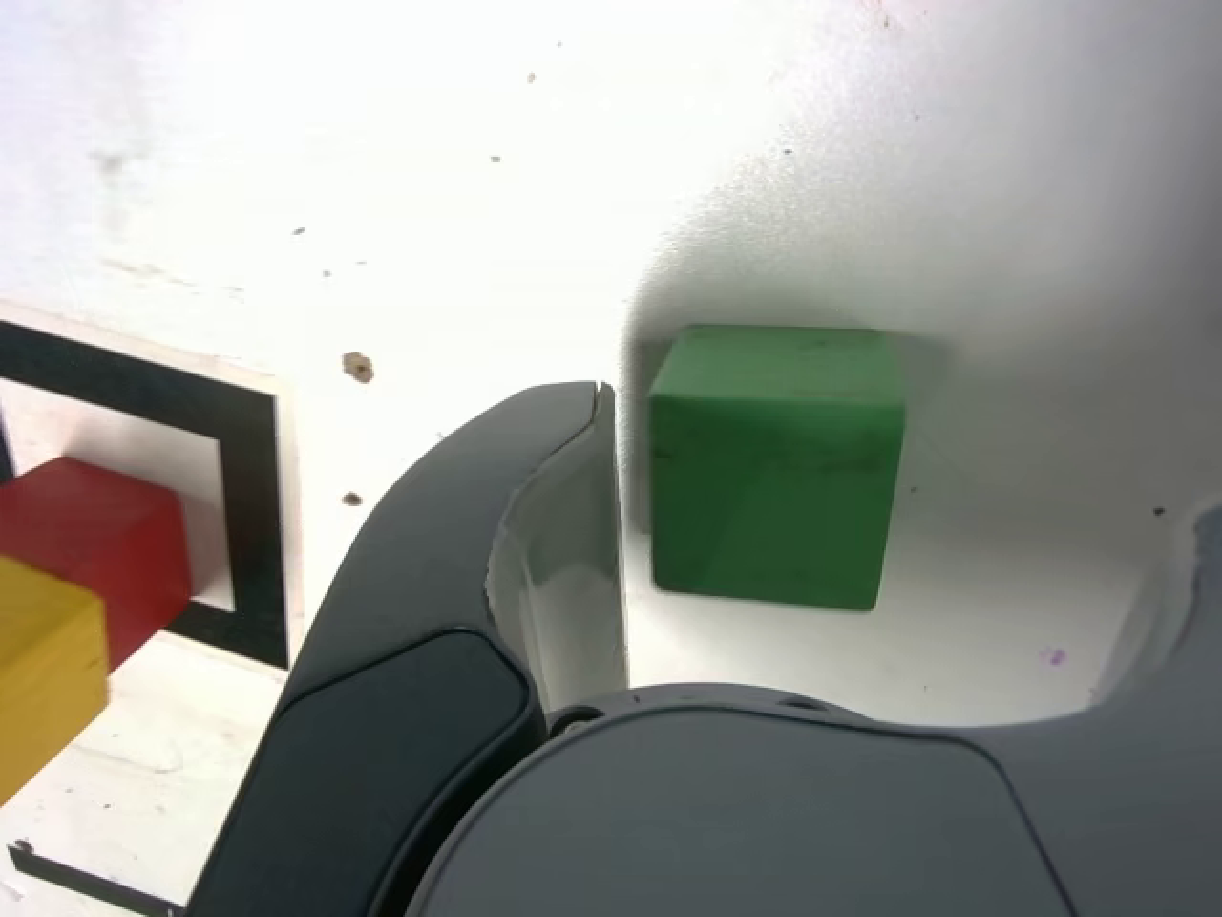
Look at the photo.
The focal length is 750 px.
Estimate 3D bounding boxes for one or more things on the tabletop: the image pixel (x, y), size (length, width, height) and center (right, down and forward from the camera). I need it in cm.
green cube: [776, 453]; [3.9, 3.6, 4.2]; [3.0, -0.2, 14.0] cm

